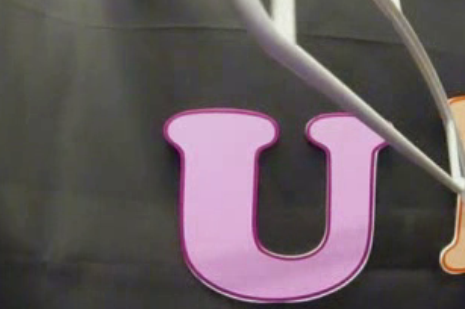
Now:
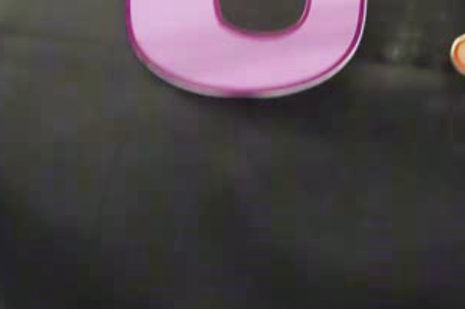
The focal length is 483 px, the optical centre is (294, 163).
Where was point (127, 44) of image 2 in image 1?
[184, 265]
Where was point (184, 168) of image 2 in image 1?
out of view
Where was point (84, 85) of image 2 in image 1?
[154, 299]
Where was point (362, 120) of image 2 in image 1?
out of view
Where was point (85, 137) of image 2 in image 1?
out of view
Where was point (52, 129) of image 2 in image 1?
out of view
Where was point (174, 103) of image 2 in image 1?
out of view
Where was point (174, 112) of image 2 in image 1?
out of view
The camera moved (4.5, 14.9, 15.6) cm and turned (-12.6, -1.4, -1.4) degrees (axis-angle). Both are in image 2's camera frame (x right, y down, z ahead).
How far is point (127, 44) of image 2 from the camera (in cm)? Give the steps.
In image 1: (184, 265)
Lens distortion: too large to triangulate
Depth: about 46.0 cm
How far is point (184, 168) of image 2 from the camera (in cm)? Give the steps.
In image 1: out of view, so can't triangulate
Depth: about 47.5 cm
